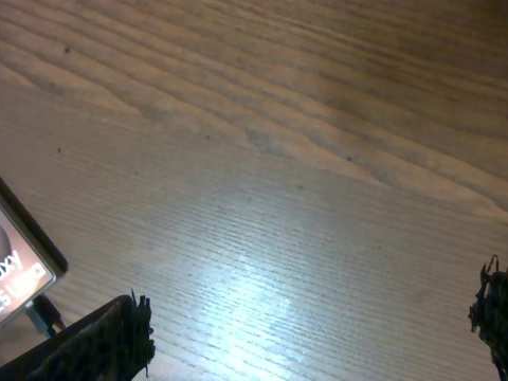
Question: Along the tool's pointing axis, how far past the tip is the phone?
[1] 293 mm [2] 145 mm
Answer: 2

Question: What left-right shift would put the TCP in line with the phone?
[1] 224 mm right [2] 224 mm left
Answer: 2

